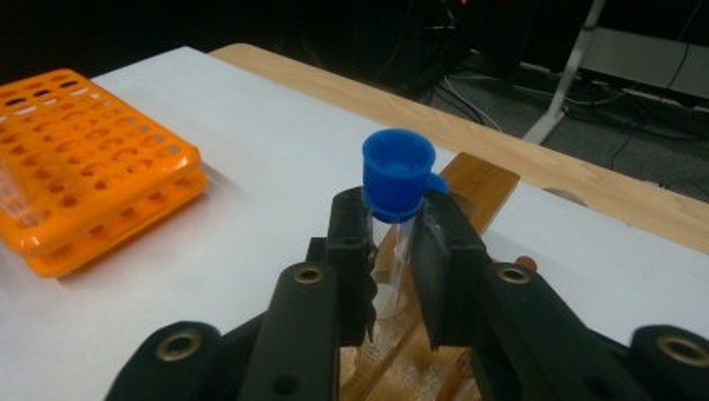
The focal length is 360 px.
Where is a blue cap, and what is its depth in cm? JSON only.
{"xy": [397, 151], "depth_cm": 7.5}
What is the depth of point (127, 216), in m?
0.256
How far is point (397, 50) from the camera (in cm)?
149.2
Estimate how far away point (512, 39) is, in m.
1.486
